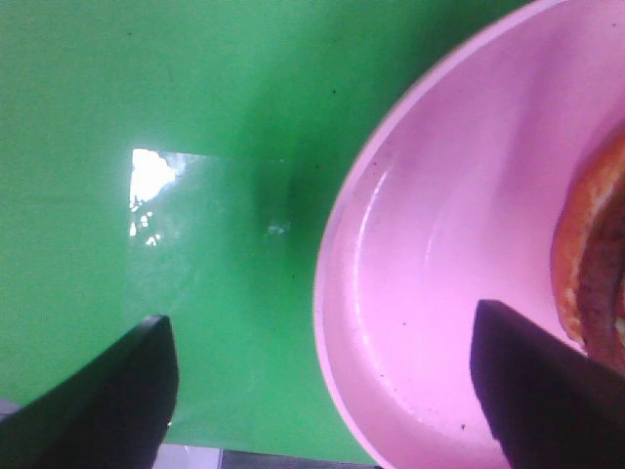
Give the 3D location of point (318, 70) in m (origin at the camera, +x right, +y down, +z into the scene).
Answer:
(0.002, -0.046, 0.154)

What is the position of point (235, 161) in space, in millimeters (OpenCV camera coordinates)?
(-26, -18, 162)

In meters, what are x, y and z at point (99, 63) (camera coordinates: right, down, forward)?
(-0.064, -0.045, 0.147)

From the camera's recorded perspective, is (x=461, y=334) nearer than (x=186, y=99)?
No

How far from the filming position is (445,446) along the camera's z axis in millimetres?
200

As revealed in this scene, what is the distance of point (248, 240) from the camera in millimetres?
172

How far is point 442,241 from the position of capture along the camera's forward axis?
17.6cm

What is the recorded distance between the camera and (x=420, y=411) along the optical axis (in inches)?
7.79

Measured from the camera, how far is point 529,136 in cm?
16.6

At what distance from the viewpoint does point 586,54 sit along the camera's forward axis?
0.512 feet

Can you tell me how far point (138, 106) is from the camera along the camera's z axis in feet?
0.502

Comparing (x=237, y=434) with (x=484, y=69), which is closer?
(x=484, y=69)

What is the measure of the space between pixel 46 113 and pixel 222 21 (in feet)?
0.200

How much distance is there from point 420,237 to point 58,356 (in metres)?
0.140

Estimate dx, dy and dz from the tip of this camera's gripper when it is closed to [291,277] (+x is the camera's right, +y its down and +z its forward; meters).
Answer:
(-0.008, -0.009, 0.058)

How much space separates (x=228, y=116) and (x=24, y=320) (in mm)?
105

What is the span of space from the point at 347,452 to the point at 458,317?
0.247 feet

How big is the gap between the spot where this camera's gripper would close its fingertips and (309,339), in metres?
0.068

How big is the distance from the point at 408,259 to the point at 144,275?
0.309ft

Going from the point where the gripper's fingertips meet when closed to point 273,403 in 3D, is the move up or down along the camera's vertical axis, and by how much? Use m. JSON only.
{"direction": "down", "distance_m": 0.043}

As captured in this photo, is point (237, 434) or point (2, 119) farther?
point (237, 434)

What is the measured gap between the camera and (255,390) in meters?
0.192

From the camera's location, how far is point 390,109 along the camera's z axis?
0.161 m

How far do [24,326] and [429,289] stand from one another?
0.148 m

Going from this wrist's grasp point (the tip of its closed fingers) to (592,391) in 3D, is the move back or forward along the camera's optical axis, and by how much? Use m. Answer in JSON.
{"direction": "back", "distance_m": 0.037}
